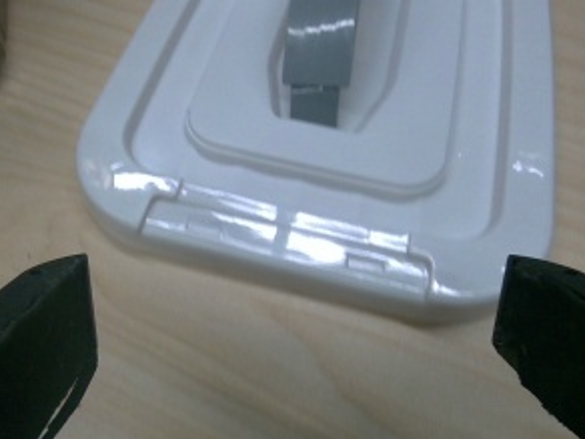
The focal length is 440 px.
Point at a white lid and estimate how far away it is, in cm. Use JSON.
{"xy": [381, 207], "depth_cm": 15.4}
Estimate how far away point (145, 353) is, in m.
0.136
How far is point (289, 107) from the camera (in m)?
0.172
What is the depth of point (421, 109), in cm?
17.8
